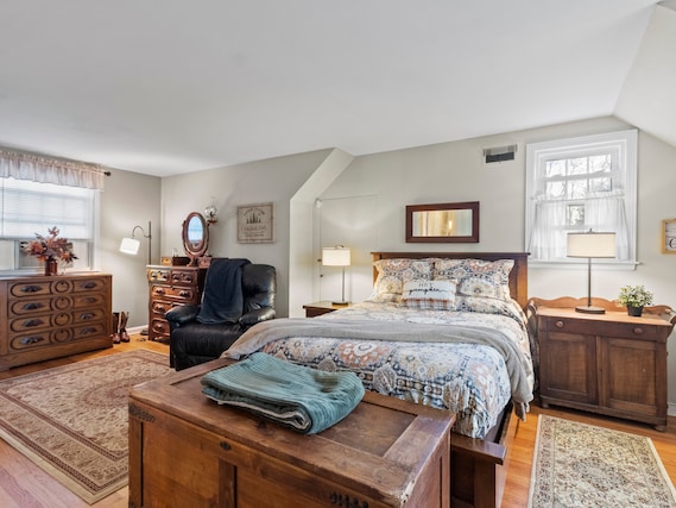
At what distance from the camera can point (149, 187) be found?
539cm

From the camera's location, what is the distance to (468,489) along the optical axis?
158 centimetres

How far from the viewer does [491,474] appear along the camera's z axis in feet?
4.93

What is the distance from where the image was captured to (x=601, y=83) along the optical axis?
8.28 ft

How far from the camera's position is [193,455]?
4.63 feet

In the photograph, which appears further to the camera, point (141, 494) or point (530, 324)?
point (530, 324)

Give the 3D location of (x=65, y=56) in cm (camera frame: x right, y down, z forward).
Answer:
(-160, -116, 214)

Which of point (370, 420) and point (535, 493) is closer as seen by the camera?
point (370, 420)

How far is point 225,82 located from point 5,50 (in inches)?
47.3

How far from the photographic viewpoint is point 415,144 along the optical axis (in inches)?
152

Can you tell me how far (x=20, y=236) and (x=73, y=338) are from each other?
1.32 metres

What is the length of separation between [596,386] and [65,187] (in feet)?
19.3

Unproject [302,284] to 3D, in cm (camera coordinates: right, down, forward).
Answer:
(-43, 37, 444)

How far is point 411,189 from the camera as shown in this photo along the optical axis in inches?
155

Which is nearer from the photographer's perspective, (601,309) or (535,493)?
(535,493)

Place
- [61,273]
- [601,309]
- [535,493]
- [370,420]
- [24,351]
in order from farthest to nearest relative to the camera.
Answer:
[61,273] > [24,351] > [601,309] > [535,493] > [370,420]

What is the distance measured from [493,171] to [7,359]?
5.15 m

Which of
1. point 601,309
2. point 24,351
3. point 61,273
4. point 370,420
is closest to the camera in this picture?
point 370,420

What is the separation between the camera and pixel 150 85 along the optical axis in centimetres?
252

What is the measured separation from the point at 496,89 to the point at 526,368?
1.89 metres

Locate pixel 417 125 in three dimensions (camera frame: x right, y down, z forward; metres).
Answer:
(0.72, -1.15, 3.31)

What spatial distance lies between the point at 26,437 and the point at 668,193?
192 inches

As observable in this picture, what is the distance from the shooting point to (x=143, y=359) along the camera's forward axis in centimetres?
394
